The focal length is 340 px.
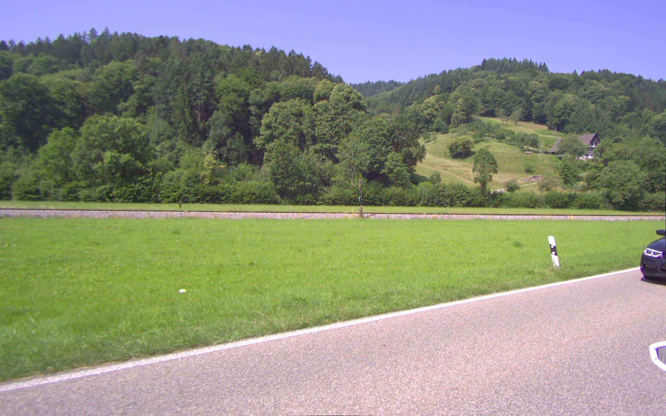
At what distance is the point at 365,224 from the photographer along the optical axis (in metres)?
30.2

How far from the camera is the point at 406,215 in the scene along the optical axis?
148 feet

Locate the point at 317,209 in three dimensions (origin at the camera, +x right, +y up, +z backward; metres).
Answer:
(-2.30, 0.13, -43.97)

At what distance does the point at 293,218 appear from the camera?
3633cm

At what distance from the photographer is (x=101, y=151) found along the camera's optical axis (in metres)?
65.1

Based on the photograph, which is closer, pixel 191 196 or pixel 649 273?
pixel 649 273

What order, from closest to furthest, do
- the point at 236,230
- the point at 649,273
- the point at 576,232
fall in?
1. the point at 649,273
2. the point at 236,230
3. the point at 576,232

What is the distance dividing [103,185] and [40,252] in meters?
64.6

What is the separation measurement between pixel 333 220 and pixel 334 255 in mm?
20724

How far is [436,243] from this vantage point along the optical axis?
716 inches

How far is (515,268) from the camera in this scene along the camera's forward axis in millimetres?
9676

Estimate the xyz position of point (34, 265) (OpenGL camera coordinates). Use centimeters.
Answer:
(-927, -162, -1052)

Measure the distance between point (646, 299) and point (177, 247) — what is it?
1523cm

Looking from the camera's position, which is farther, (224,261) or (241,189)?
(241,189)

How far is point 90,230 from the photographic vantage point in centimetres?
2119

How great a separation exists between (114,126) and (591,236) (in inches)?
3003

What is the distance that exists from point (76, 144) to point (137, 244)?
6730cm

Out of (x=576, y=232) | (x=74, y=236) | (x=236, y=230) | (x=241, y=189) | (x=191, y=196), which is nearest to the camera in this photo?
(x=74, y=236)

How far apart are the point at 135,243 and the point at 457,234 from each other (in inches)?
763

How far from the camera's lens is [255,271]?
10477 mm

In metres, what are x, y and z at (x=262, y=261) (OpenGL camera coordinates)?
(-2.56, -1.71, -12.00)

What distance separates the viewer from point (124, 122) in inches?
2686

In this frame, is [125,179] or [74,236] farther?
[125,179]
